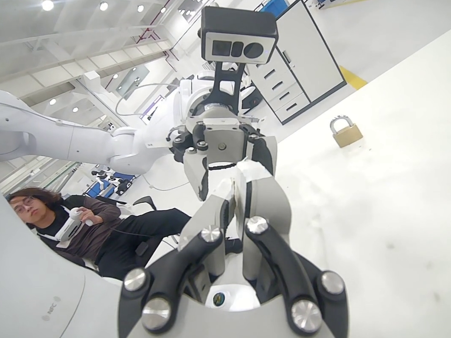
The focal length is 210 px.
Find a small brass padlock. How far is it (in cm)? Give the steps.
Location: (350, 134)
Edges: (333, 136), (354, 124)
Size in the image = sqrt((354 - 333)^2 + (136 - 124)^2) = 24 px
True size ≈ 4.3 cm
Distance from the camera = focal length * true size / size in the image = 210 * 4.3 / 24 = 37.6 cm
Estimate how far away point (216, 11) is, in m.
0.169
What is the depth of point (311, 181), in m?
0.400
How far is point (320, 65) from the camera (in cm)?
199.8
